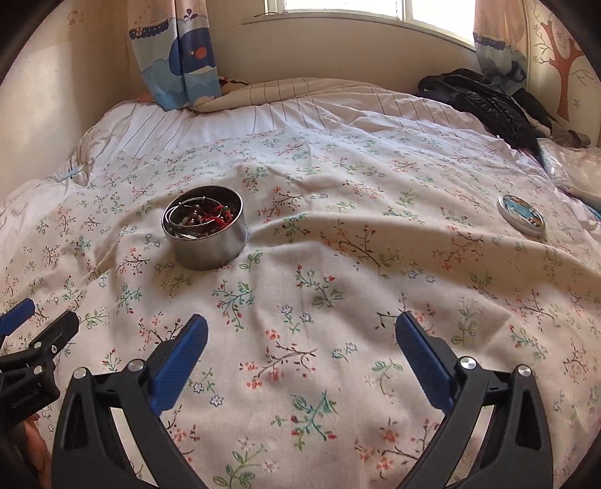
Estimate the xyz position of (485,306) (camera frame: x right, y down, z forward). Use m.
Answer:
(0.172, 0.050, 0.163)

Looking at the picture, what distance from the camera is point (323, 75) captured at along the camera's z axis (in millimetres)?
815

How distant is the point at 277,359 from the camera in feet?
0.523

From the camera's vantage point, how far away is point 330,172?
0.307 m

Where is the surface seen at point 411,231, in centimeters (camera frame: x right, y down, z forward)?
(10.8, -2.1, 21.1)

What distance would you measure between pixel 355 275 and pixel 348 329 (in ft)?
0.169

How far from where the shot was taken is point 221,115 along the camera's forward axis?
2.257ft

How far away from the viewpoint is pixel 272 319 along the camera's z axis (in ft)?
0.627

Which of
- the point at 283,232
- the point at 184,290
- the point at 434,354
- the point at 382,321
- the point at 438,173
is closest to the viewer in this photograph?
the point at 434,354

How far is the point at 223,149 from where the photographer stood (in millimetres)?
464

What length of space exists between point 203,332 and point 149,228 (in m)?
0.241

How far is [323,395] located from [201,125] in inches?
32.22

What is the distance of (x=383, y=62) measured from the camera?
29.52 inches

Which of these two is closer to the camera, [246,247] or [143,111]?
[246,247]

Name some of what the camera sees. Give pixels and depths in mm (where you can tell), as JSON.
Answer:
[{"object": "black jacket", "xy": [485, 100]}, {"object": "floral bedspread", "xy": [338, 285], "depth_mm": 202}, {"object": "jewelry", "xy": [204, 219], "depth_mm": 253}]

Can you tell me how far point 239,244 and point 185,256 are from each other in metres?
0.063

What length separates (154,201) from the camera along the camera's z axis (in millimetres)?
299
